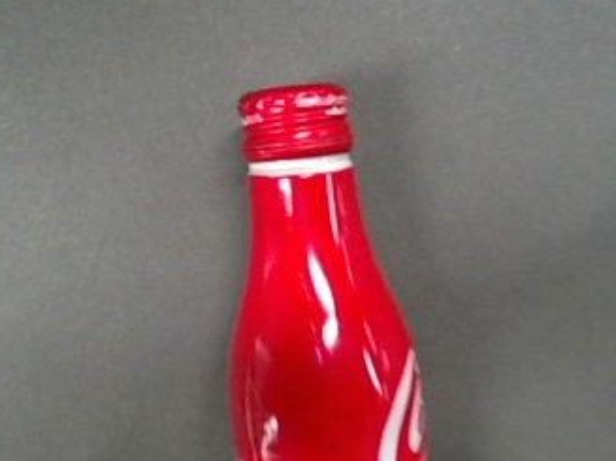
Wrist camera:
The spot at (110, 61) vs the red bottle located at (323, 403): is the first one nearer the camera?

No

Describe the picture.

The upper part of a shiny red bottle with a red screw cap and a white ring below it is seen against a plain gray surface.

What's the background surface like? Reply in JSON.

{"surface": "plain", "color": "gray"}

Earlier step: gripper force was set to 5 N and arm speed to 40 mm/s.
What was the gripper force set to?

The gripper force was set to 5 N.

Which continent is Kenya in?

Africa

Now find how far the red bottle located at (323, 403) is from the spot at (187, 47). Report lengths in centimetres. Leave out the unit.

10.5

